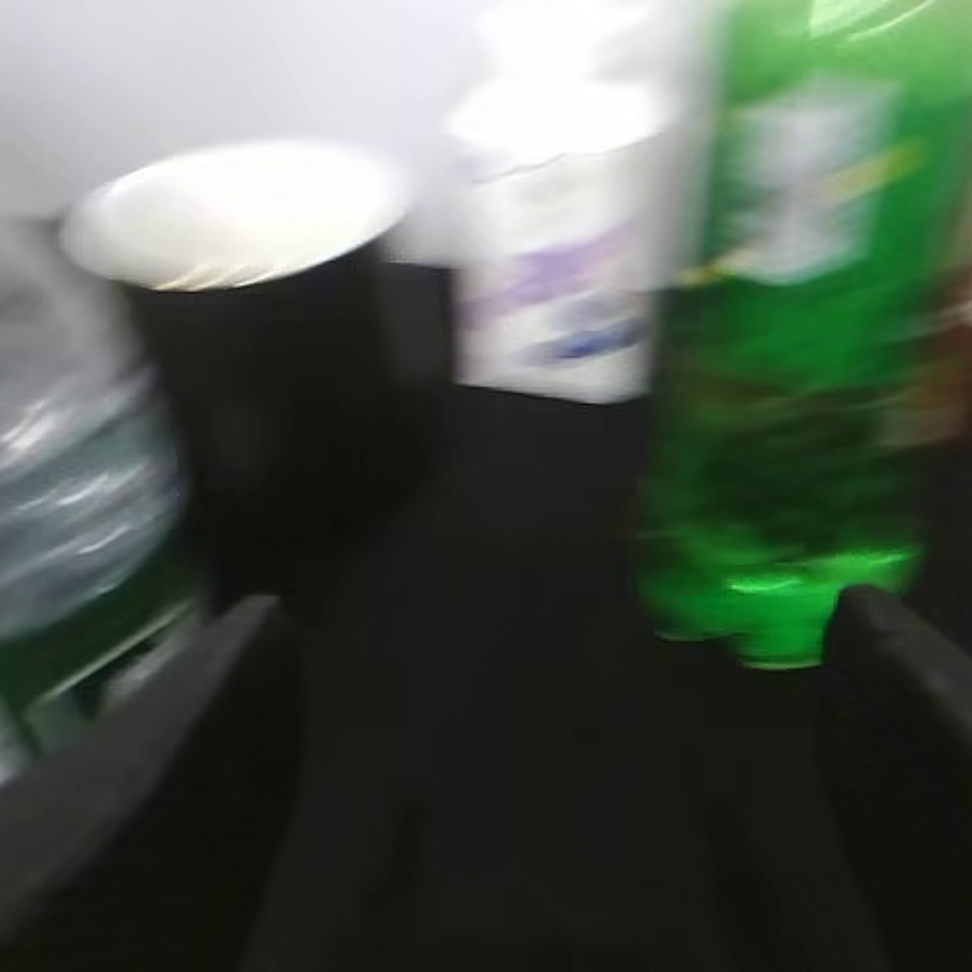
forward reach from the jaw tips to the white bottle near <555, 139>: 24.7 centimetres
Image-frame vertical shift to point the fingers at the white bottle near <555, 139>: up
